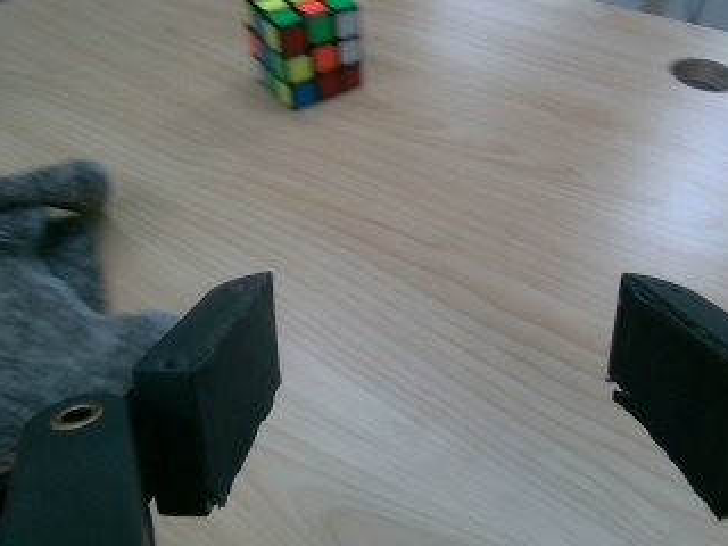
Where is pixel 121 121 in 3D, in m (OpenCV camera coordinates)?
(-0.155, -0.098, 0.330)

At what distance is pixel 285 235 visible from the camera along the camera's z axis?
25.7 centimetres

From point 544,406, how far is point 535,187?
0.435 ft

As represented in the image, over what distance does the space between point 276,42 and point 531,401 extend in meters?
0.25

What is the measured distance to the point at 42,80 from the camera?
367 millimetres

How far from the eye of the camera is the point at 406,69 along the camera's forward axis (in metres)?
0.36

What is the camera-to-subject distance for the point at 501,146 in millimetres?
297

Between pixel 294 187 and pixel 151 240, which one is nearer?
pixel 151 240

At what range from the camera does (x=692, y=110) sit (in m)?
0.32

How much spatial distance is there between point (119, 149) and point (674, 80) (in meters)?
0.38

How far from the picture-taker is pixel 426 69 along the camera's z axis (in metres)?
0.36

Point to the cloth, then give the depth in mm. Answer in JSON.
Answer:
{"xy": [1, 308], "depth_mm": 203}

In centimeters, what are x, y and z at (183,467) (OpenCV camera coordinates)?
(-2.5, 2.7, 7.0)

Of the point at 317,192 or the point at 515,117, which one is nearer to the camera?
the point at 317,192

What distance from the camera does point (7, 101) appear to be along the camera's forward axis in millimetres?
351

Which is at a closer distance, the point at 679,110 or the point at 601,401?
the point at 601,401

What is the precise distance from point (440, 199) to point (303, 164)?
0.08m

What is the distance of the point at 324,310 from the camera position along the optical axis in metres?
0.23
